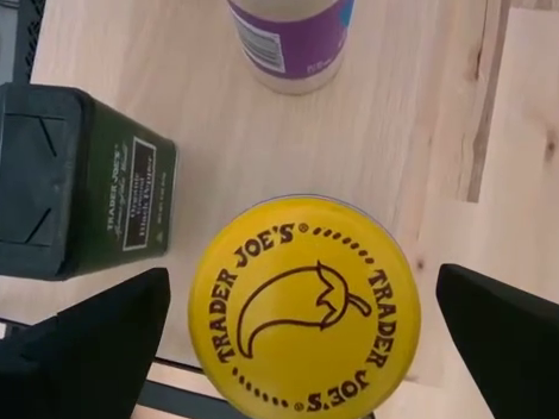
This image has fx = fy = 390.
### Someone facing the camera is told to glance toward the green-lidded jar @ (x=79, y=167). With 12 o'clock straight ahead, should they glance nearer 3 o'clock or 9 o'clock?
3 o'clock

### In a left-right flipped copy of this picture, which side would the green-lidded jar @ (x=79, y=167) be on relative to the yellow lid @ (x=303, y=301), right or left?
right

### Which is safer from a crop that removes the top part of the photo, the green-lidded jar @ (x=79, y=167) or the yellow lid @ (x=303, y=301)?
the yellow lid

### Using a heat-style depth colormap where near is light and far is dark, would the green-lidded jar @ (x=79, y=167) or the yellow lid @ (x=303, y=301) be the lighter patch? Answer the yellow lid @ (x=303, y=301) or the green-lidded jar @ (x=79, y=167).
the yellow lid

